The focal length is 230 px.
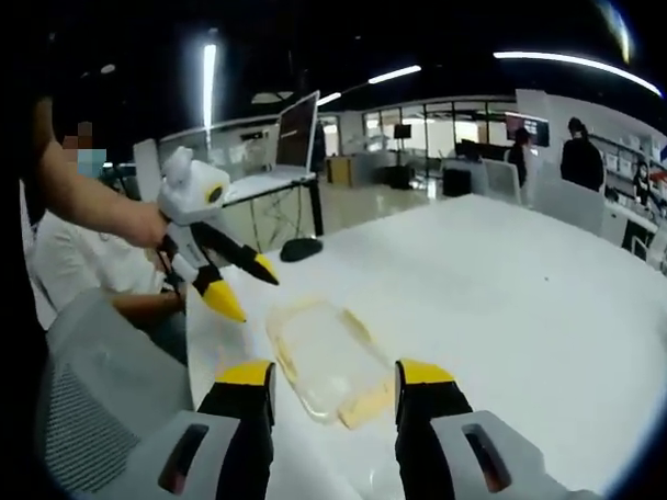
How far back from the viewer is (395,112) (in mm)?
4259

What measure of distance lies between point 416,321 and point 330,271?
0.196 metres

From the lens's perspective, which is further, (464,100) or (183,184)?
(464,100)

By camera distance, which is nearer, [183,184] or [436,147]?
[183,184]

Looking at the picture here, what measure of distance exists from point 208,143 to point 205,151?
0.632 feet

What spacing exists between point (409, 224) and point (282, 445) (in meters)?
0.619

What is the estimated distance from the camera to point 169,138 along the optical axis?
348.1cm

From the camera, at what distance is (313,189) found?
80.2 centimetres

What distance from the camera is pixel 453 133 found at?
3654 millimetres

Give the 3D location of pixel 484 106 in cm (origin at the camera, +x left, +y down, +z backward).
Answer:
(-290.2, -276.4, -312.3)

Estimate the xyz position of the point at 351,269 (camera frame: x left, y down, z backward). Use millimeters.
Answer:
(-35, 37, -443)

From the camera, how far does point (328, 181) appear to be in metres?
4.937

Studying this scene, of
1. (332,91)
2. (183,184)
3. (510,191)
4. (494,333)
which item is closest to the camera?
(183,184)

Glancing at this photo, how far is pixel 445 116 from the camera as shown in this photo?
367.7 centimetres

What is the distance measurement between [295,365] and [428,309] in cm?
20.0

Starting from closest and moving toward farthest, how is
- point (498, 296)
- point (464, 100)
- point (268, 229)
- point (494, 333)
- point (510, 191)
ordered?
point (494, 333) → point (498, 296) → point (268, 229) → point (510, 191) → point (464, 100)

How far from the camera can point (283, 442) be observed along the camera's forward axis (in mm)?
157

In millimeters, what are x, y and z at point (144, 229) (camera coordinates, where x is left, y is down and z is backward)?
(219, -24, -202)

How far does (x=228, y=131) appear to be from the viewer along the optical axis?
154.87 inches

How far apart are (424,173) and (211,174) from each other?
4656 millimetres

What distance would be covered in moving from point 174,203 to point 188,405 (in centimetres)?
23.4

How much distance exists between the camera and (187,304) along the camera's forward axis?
369 millimetres

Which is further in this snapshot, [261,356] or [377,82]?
[377,82]
